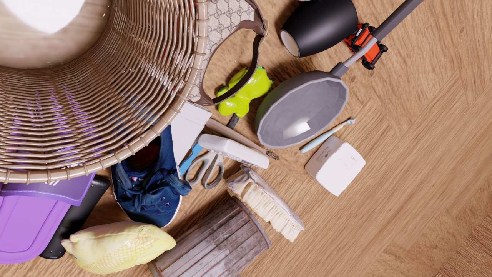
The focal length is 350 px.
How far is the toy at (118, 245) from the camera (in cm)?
53.8
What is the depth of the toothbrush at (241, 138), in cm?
61.1
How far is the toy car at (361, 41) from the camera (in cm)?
66.5
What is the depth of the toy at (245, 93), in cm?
57.0
